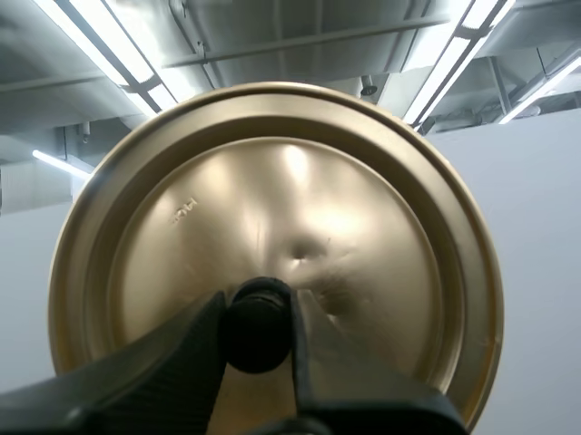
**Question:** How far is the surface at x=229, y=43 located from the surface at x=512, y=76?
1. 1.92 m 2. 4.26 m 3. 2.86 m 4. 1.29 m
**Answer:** 3

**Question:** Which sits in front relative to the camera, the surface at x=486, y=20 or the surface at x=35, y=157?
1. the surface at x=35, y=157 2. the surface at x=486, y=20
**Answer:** 2

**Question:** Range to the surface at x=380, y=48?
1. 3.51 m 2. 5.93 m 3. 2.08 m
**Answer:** 3

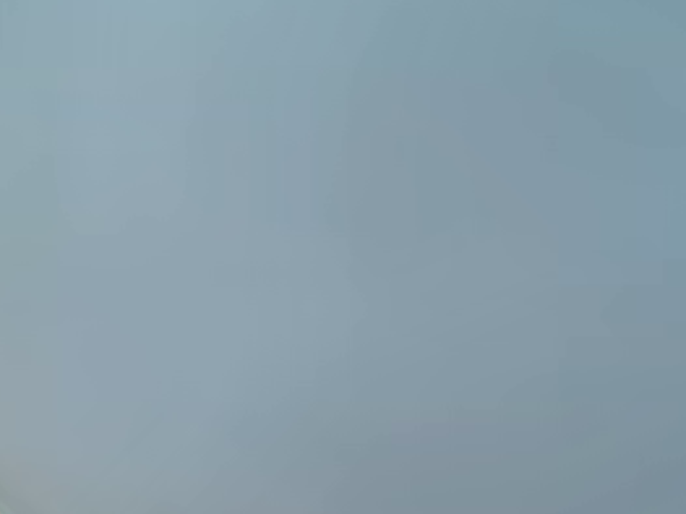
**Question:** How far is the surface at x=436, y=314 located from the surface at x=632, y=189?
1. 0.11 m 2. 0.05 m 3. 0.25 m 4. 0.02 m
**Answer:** 2

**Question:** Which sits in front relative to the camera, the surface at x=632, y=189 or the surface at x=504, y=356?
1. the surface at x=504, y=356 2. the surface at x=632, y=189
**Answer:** 2

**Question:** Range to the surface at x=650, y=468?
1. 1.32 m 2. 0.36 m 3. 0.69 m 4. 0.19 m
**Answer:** 4

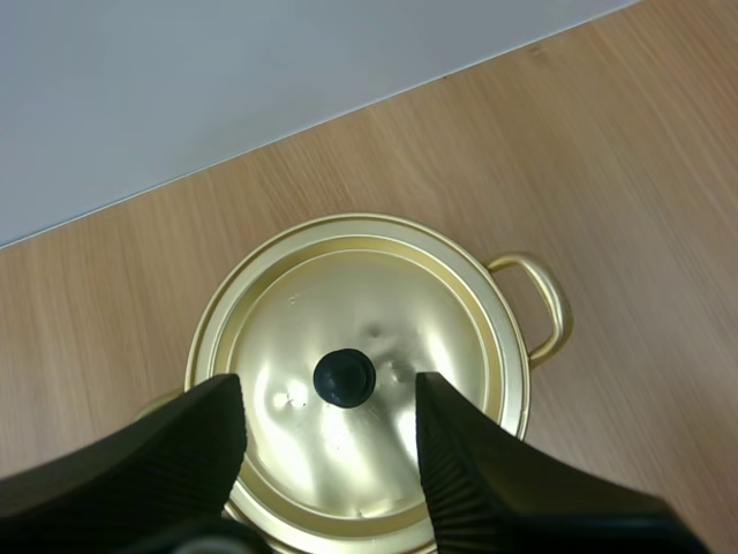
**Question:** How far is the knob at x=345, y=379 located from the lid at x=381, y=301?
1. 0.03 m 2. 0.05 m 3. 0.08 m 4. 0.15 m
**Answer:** 2

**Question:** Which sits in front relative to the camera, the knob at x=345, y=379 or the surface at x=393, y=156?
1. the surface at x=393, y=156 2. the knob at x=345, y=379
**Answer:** 2

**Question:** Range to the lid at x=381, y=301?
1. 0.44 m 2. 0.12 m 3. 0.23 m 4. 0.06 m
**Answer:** 3

